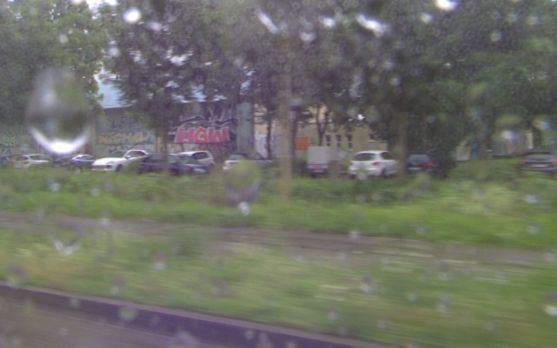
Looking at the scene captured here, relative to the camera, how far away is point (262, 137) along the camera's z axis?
154ft

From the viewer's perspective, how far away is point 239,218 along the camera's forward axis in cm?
1209

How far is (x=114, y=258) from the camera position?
23.6 ft

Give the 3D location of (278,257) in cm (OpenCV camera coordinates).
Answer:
(-2, 85, 640)

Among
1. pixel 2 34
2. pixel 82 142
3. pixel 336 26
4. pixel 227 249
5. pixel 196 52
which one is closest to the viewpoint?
pixel 227 249

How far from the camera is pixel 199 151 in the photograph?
37291mm

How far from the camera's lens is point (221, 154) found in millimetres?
44924

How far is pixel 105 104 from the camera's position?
50.9 meters

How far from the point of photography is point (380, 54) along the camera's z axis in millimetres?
19452

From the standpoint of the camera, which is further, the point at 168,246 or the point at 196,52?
the point at 196,52

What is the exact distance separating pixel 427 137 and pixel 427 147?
22.9 inches

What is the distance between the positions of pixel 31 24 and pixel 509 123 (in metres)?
27.0

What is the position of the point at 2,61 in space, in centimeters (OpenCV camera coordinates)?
(-768, -301, 1597)

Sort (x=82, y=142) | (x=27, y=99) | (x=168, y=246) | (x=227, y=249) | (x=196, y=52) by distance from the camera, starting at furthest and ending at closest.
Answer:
(x=82, y=142), (x=196, y=52), (x=27, y=99), (x=227, y=249), (x=168, y=246)

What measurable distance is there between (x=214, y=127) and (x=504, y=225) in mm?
36396

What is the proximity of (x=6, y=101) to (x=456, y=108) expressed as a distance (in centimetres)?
2494

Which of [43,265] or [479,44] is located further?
[479,44]

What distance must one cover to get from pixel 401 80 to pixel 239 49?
22.9ft

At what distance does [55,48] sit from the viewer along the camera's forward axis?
17913 mm

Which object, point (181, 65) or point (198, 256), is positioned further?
point (181, 65)

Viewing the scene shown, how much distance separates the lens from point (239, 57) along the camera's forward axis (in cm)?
1235

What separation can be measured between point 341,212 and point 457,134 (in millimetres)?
25061

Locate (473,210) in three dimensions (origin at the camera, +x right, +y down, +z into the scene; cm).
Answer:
(347, 62, 1116)
